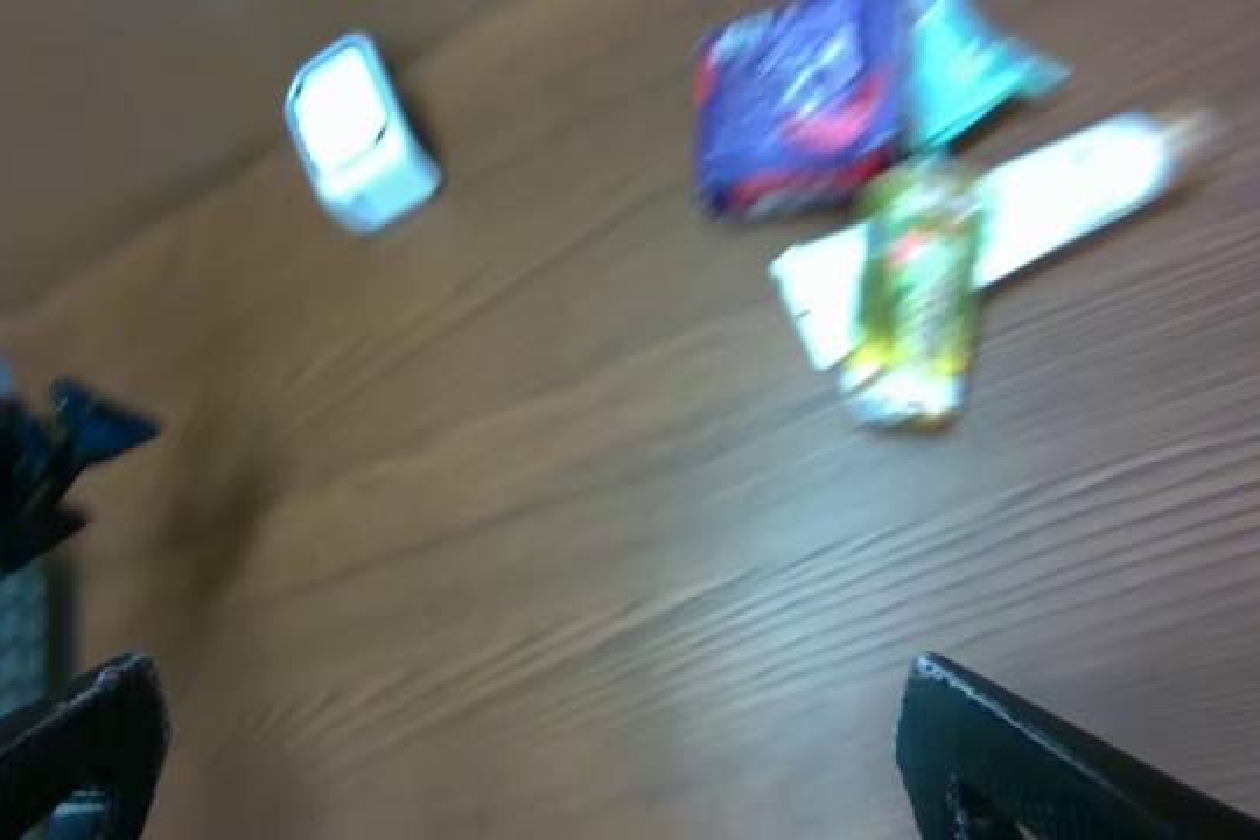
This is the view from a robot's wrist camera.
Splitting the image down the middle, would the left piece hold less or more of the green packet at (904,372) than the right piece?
Less.
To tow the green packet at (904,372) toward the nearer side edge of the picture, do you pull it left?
No.
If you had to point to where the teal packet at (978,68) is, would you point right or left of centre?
Right.
